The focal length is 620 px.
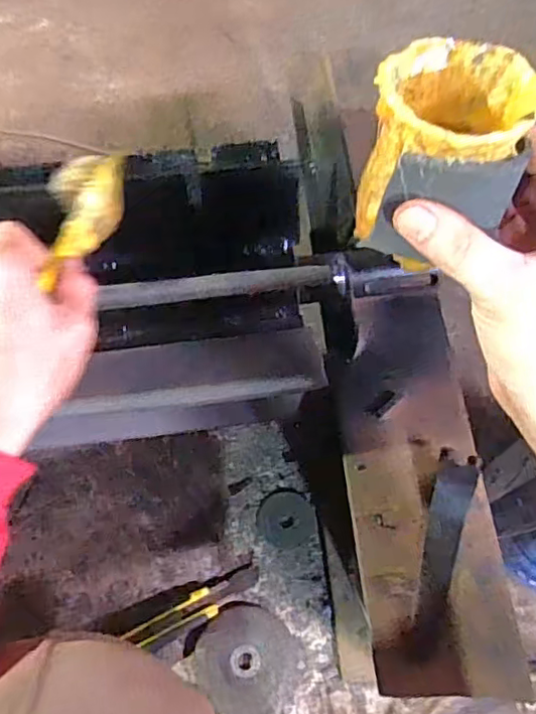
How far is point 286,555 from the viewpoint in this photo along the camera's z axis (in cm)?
63.2

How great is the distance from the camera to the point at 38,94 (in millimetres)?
884

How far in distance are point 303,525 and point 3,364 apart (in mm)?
428

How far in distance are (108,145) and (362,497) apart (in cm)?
63.5

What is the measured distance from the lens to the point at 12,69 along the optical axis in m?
0.90

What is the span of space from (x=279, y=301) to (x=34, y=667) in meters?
0.31

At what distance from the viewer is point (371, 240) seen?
0.27 metres

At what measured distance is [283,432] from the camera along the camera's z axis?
68.9cm

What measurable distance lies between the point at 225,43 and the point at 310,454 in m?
0.64

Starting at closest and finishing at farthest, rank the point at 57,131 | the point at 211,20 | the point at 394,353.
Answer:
the point at 394,353, the point at 57,131, the point at 211,20

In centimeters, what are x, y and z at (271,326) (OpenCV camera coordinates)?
(0.3, -2.4, 49.0)

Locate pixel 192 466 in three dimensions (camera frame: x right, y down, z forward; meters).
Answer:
(-0.082, 0.121, 0.673)

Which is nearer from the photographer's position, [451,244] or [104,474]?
[451,244]

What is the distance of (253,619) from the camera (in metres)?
0.60

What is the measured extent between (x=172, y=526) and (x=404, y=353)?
31.4 cm

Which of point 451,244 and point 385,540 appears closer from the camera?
point 451,244

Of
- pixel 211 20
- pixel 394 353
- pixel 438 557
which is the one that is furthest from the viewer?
pixel 211 20

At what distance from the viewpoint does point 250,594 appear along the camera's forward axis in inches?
24.19

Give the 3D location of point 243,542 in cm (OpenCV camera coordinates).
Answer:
(-2.6, 19.3, 63.9)

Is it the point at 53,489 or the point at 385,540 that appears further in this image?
the point at 53,489

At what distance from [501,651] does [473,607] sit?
3.1 cm

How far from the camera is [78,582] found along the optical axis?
62.2cm

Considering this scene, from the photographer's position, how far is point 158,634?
0.58 metres
